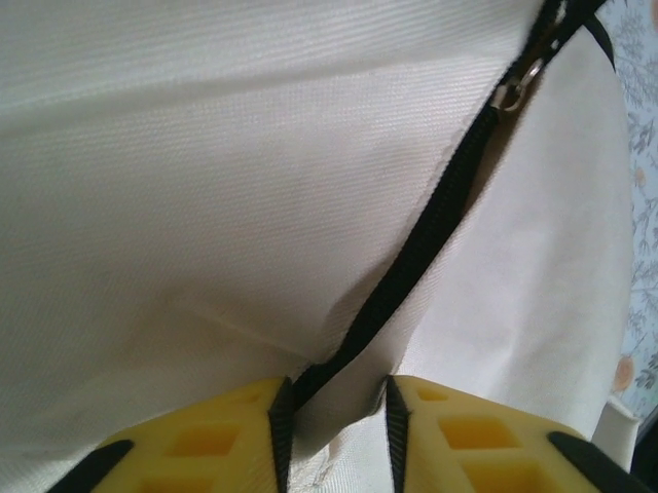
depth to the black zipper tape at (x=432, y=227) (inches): 4.8
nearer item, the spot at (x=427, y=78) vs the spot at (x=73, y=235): spot at (x=73, y=235)
